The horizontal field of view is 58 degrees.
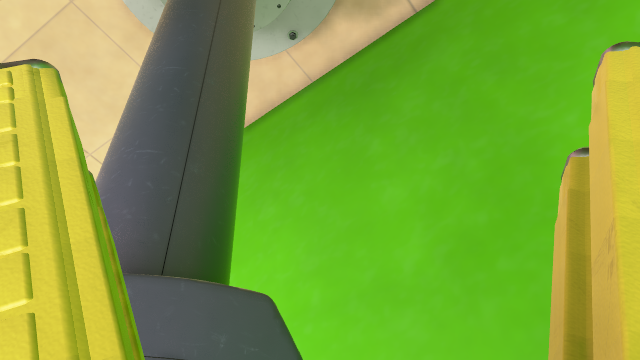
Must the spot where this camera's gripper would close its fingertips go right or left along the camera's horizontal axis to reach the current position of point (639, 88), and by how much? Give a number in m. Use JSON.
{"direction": "right", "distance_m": 0.061}

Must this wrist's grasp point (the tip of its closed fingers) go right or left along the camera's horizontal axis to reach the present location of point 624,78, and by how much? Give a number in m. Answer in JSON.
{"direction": "right", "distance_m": 0.060}

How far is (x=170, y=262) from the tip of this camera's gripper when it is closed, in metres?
0.35

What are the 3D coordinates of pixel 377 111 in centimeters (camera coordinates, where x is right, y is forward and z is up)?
(12.4, 124.8, 14.8)

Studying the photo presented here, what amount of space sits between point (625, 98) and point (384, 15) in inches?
53.84

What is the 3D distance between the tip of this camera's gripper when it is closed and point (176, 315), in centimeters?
28.2

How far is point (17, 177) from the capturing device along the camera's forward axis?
0.10 meters

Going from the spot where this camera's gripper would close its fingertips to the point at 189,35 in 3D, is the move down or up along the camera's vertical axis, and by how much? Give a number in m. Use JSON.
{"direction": "up", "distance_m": 0.179}

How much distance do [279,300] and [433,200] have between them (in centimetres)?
33.2

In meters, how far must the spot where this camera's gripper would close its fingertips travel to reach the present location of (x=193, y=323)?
0.28

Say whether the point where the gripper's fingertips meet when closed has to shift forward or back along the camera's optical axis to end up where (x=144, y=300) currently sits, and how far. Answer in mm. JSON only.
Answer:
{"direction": "forward", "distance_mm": 246}

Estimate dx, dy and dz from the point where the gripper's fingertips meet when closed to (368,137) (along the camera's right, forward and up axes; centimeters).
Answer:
(9.8, 106.0, 7.5)

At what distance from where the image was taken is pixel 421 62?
4.146 ft

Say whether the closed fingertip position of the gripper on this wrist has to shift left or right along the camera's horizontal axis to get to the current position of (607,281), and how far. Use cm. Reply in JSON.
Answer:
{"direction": "right", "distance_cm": 3.9}

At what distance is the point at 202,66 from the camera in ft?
2.34

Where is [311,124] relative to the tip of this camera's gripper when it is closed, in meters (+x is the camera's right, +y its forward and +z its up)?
(-0.024, 1.244, 0.120)

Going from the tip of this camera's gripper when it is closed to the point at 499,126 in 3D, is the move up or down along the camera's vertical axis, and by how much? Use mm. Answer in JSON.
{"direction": "up", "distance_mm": 78}

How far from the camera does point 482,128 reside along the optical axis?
3.304 feet

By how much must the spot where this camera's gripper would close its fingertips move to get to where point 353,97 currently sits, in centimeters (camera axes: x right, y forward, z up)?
(7.5, 120.3, 17.9)

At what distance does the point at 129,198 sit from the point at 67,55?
109.3 cm
